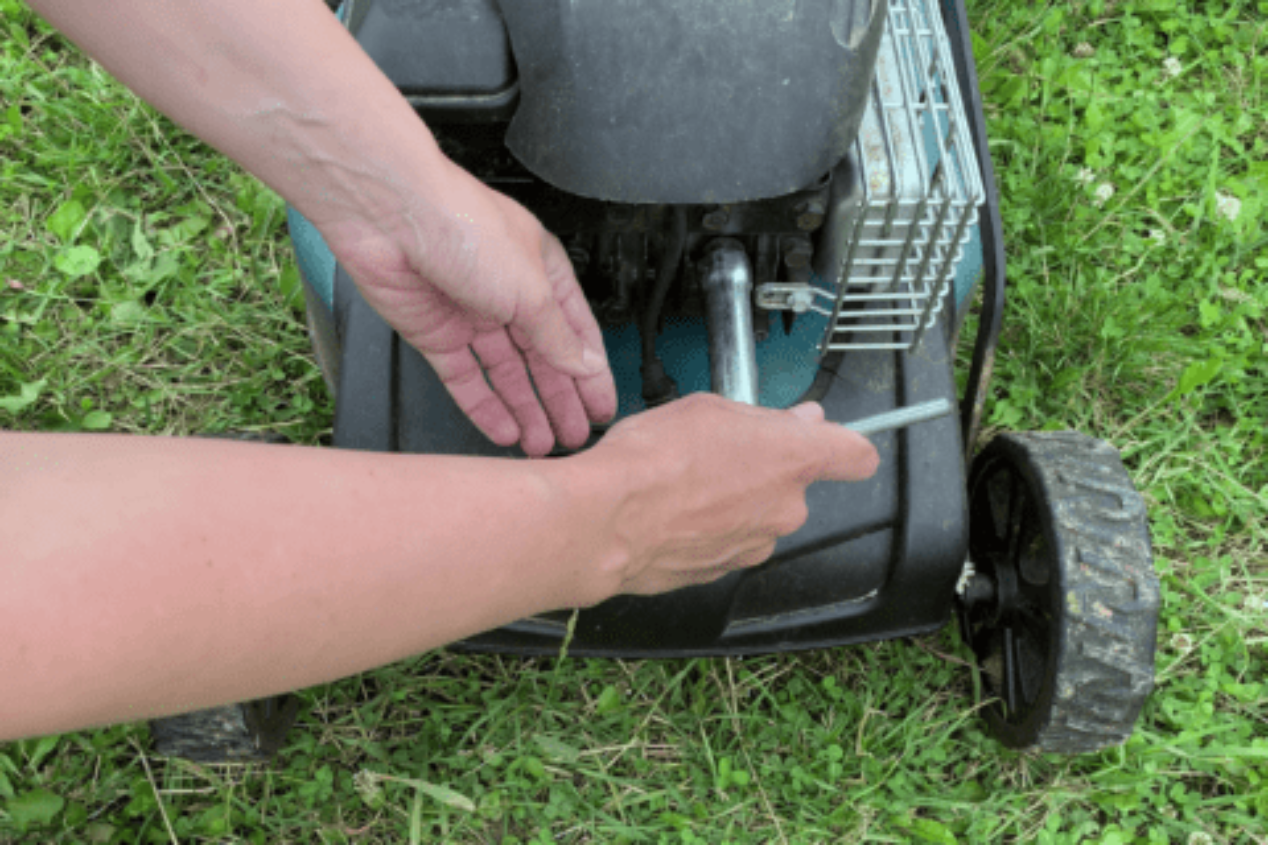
Relative to the camera, is point (696, 11) nearer than the black mower wheel at (231, 719)? True or false?
True.
Of point (667, 33) and the teal plastic part, which lies nearer to the camera?
Point (667, 33).
How far away does the black plastic cover at (759, 608) sit from the point where this was shot? A rough figure will do.
0.96 m.
Point (170, 629) is how far from the camera? A rough figure will do.
0.65 m.
what depth is point (1026, 355) at
A rough figure will do.
1.21 m.
